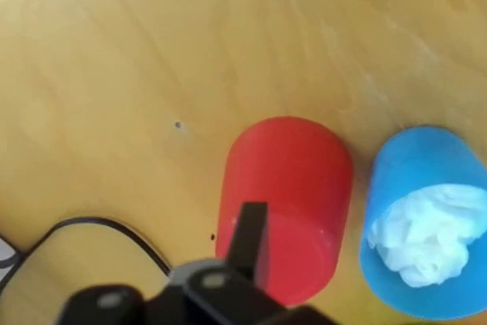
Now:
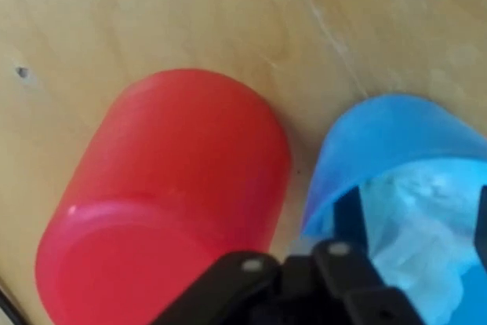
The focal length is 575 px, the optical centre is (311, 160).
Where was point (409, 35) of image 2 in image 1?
[430, 87]
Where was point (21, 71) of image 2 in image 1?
[177, 124]
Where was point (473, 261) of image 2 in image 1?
[475, 236]
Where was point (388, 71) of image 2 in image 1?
[417, 111]
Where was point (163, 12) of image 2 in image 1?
[267, 83]
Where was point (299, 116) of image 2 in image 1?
[357, 143]
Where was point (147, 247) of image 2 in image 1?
[280, 238]
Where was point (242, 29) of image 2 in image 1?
[318, 90]
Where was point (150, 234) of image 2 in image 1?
[282, 231]
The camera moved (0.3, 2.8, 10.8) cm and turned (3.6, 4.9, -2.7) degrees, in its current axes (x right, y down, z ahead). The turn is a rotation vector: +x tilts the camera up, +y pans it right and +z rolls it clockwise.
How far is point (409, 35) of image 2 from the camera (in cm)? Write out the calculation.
In image 1: (430, 87)
Lens distortion: small
With the camera's turn undone = (430, 87) rotated by (-3.6, -4.9, 2.7) degrees = (381, 129)
Shift in y = 129 - 35 = 94 px
Pixels from centre = 129 - 160 = -31 px
Depth = (focal length * move down - pixels from centre * move ahead) / shift = (575 * 2.8 - (-31) * 10.8) / 94 = (1610 - (-334.8)) / 94 = 1944.8 / 94 = 20.7 cm
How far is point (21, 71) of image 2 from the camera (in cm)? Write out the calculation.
In image 1: (177, 124)
Lens distortion: small
With the camera's turn undone = (177, 124) rotated by (-3.6, -4.9, 2.7) degrees = (125, 152)
Shift in x = 125 - 21 = 104 px
Pixels from centre = 125 - 311 = -186 px
Depth = (focal length * move right - pixels from centre * move ahead) / shift = (575 * 0.3 - (-186) * 10.8) / 104 = (172.5 - (-2008.8)) / 104 = 2181.3 / 104 = 21.0 cm
